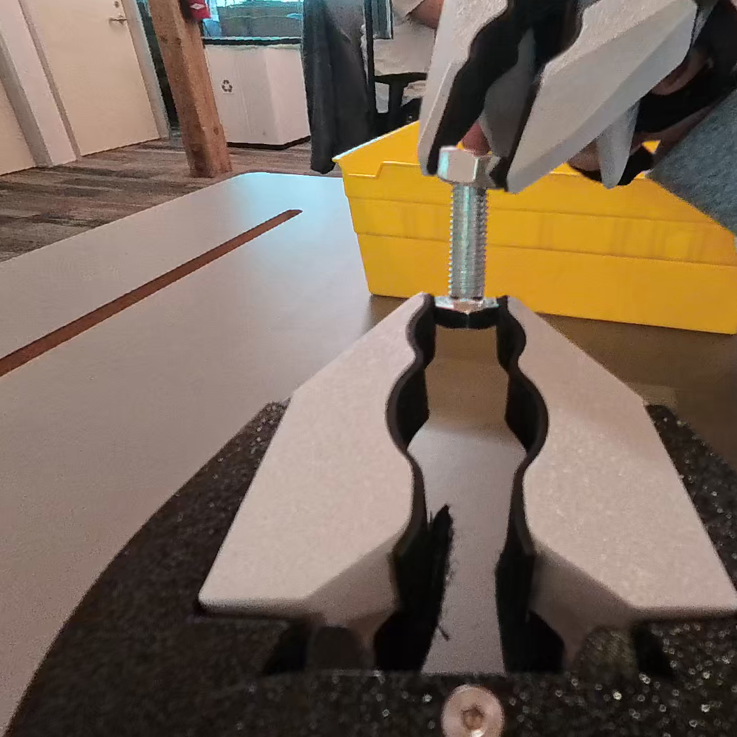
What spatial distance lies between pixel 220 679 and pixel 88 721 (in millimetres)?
12

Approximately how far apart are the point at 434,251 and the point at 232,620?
32.1cm

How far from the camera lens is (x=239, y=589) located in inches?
2.75

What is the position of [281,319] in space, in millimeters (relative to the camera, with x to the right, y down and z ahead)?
(-56, -35, 391)

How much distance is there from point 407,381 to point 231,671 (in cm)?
5.4

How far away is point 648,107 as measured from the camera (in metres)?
0.151

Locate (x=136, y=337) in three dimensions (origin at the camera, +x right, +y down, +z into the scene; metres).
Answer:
(-0.147, -0.022, 0.386)

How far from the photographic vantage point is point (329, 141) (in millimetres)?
2172

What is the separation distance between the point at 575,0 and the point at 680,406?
0.199m

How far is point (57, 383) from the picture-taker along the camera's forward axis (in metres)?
0.346

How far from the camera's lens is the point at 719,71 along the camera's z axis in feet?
0.447

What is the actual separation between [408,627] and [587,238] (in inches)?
9.59

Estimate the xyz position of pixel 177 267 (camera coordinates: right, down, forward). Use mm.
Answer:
(-156, -88, 492)

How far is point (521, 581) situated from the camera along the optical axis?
18.8 cm

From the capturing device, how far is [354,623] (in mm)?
71

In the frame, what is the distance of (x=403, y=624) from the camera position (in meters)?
0.184

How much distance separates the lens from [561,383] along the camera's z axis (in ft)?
0.311
